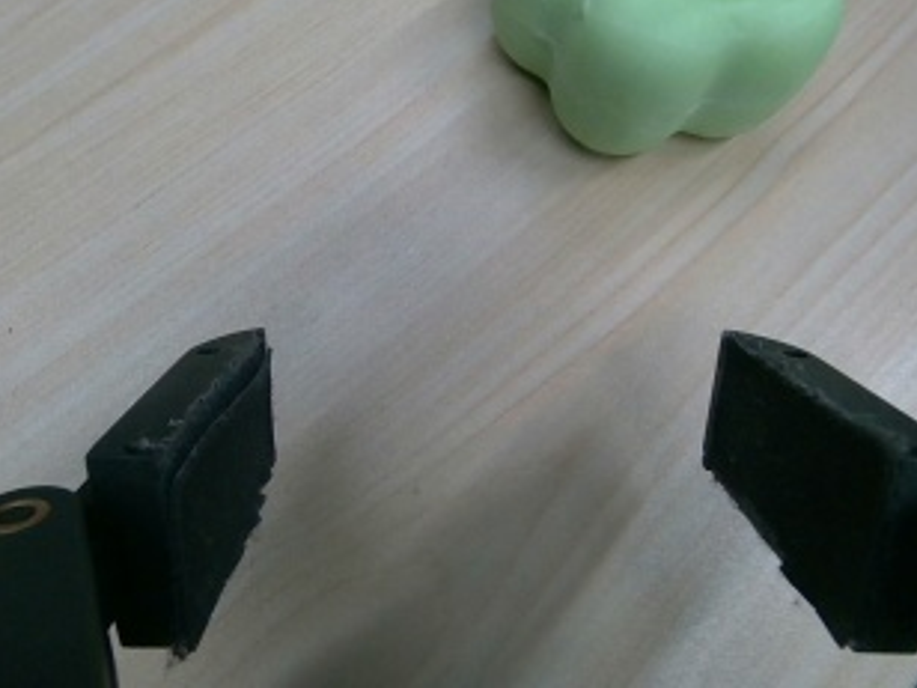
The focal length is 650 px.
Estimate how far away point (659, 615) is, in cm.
11.5
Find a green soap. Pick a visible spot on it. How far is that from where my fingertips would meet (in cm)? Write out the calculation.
Where the fingertips would meet: at (490, 373), depth: about 11.4 cm
Green soap: at (668, 55), depth: about 11.0 cm
Forward = object depth - fingertip depth = 11.0 - 11.4 = -0.4 cm
Right of the fingertips: about 3.0 cm
Down from the fingertips: about -5.5 cm
Total distance = sqrt(forward^2 + right^2 + down^2) = sqrt((-0.4)^2 + 3.0^2 + (-5.5)^2) = 6.3 cm
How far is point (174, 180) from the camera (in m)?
0.136
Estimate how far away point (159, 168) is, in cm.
13.6
